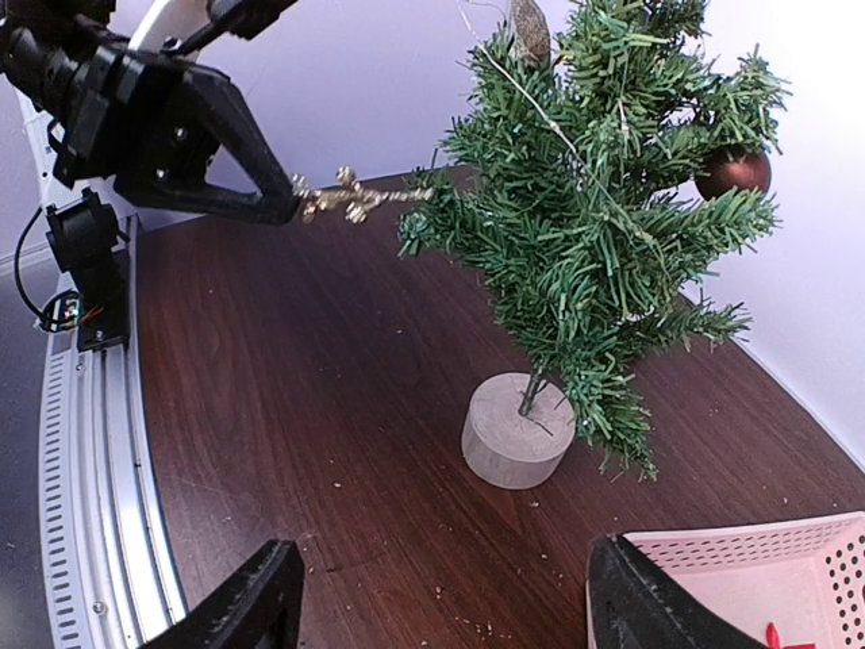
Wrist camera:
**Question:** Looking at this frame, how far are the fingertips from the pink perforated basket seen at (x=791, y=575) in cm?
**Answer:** 44.4 cm.

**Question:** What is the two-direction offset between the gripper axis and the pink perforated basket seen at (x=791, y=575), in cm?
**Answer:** Right: 33.9 cm, down: 26.0 cm.

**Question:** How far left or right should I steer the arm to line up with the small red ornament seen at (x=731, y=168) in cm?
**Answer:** Right: 13.8 cm.

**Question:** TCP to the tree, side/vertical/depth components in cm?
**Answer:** Right: 5.3 cm, up: 5.0 cm, forward: 10.7 cm.

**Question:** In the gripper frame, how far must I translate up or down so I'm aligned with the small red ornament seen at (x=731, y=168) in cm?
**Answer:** Up: 8.2 cm.

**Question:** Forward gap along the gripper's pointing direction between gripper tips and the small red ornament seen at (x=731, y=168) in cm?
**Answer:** 13.3 cm.

